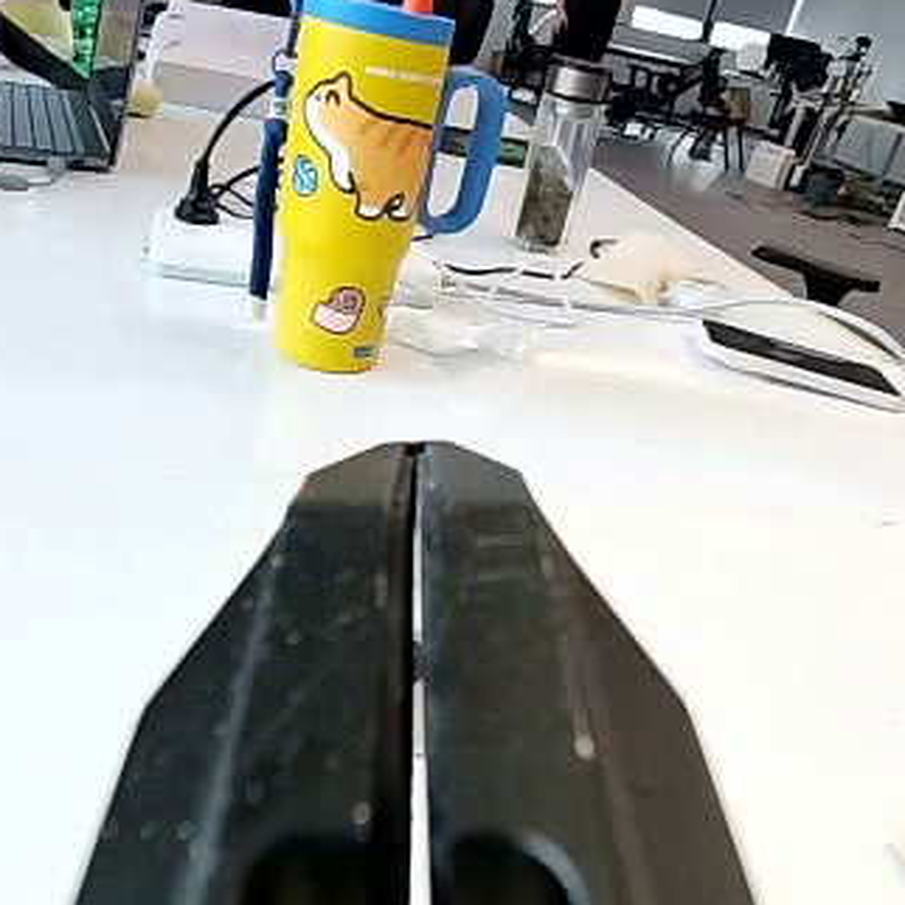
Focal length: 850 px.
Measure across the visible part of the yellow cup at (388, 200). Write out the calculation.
Actual size ≈ 17.0 cm
Opposite edges: (377, 354), (403, 12)
Size in pixels = √((403 - 377)² + (354 - 12)²) = 343 px
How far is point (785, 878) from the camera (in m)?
0.23
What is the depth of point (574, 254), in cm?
75.1
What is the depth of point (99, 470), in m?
0.34
